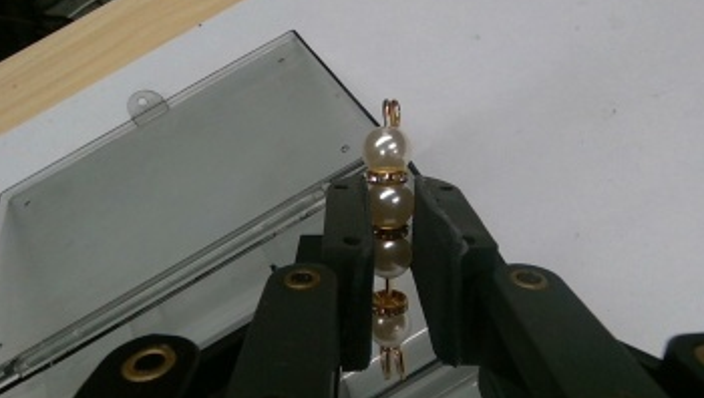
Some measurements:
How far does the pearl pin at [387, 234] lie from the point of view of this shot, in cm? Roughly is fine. 12 cm
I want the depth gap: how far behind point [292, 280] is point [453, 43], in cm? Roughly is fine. 14 cm
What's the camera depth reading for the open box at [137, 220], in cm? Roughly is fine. 20 cm
